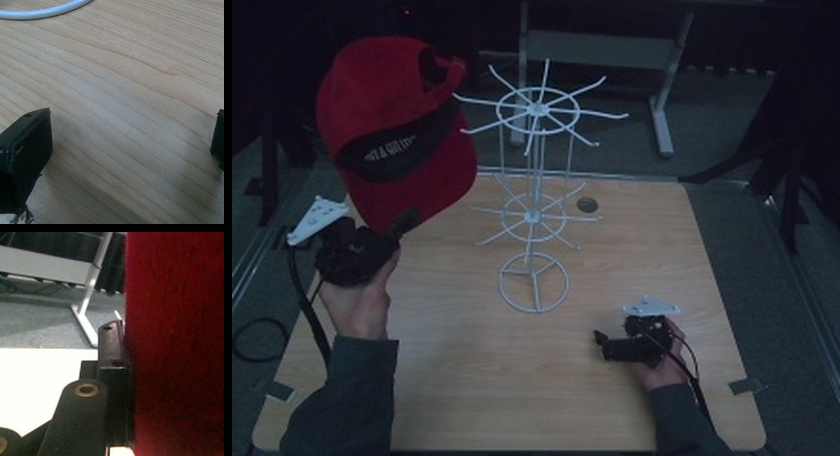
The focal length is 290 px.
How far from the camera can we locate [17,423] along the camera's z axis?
0.39 m

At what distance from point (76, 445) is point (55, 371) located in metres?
0.46

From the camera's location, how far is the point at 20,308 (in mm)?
1767

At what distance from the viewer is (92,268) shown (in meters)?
1.80

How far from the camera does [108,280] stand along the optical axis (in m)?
2.39

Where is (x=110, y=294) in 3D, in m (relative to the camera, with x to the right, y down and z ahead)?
(-0.014, -0.434, 2.525)

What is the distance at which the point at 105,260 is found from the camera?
2.25 m

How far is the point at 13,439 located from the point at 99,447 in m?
0.02

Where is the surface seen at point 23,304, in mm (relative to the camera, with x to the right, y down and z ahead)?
(-571, -256, 1819)

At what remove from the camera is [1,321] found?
1.57 meters

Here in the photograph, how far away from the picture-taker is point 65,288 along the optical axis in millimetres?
2267

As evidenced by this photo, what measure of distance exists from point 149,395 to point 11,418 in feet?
1.17

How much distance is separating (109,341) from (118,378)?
1.8cm

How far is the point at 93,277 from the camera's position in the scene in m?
1.82

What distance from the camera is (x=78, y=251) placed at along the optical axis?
1.85 metres

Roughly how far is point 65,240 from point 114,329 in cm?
180.2

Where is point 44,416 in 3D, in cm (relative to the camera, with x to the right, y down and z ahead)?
(-9.8, 10.5, 41.5)
